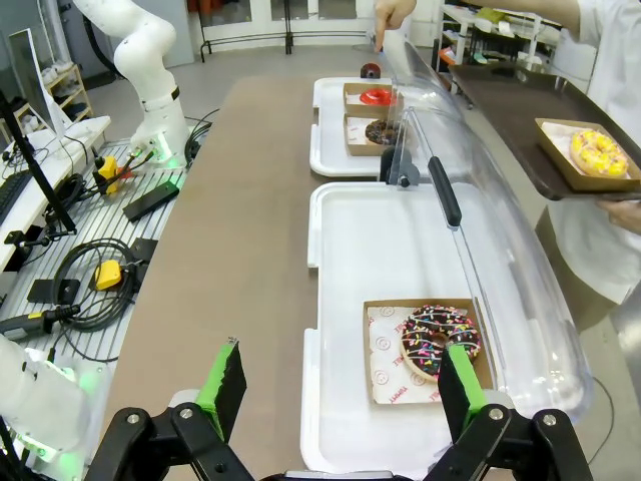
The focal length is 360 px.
The camera is separated from the point at (152, 213) by 33 inches.
The camera depth at the point at (113, 103) is 124 inches.
Going straight from the point at (94, 147) to the point at (113, 103) covers 110 inches.
Of the point at (94, 147) and the point at (126, 325), the one sitting further away is the point at (94, 147).
The camera depth at the point at (517, 22) is 83 inches.
